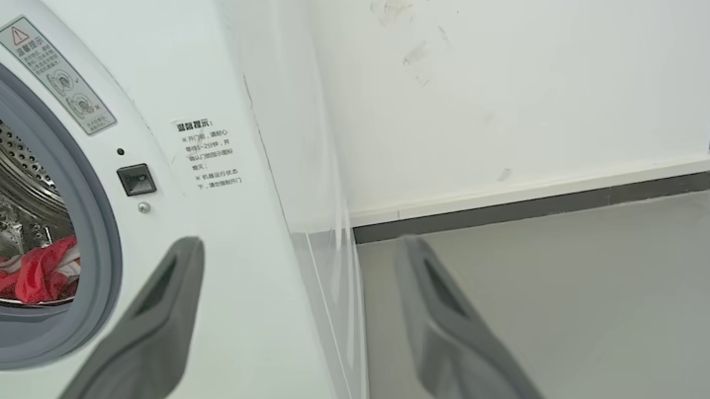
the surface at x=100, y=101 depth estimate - 0.297 m
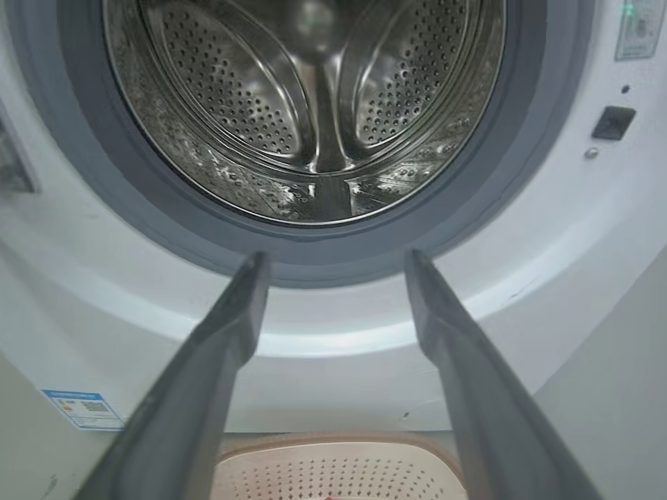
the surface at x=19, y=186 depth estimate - 0.241 m
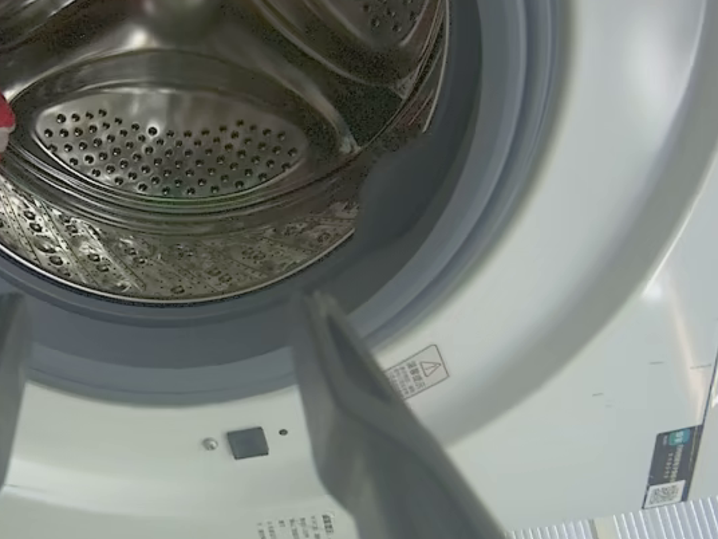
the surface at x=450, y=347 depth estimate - 0.372 m
